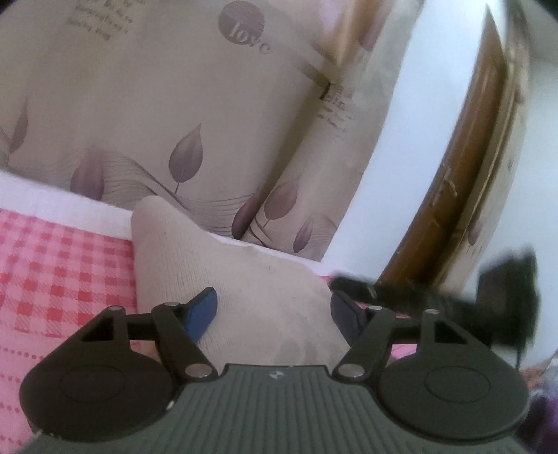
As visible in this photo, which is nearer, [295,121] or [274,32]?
[274,32]

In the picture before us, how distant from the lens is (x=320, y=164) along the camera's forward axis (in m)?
0.439

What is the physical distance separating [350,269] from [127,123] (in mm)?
632

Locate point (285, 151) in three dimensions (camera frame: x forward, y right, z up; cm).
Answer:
(44.1, 1.3, 12.6)

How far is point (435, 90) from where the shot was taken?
1.815ft

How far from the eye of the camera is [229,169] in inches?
15.85

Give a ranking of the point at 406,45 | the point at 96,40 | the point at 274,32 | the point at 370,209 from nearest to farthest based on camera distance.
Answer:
the point at 96,40
the point at 274,32
the point at 406,45
the point at 370,209

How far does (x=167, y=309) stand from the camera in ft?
0.299

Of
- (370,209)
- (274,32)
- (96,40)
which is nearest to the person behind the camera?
(96,40)

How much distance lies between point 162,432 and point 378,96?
554mm

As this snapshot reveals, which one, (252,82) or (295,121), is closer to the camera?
(252,82)

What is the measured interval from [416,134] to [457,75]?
29.9 centimetres

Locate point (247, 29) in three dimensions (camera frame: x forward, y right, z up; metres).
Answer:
(0.310, -0.046, 0.290)

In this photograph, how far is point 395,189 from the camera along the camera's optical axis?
25.48 inches

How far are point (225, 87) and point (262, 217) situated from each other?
226 millimetres

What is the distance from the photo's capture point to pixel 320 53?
38.1cm

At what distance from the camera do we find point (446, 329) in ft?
0.240

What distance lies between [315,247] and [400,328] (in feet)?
1.646

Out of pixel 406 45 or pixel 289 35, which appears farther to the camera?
pixel 406 45

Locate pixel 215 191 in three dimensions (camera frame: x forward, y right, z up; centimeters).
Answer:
(40.4, -9.8, 5.2)

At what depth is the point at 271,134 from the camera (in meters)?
0.414

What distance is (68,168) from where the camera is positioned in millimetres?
260

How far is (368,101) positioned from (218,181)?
0.316 m
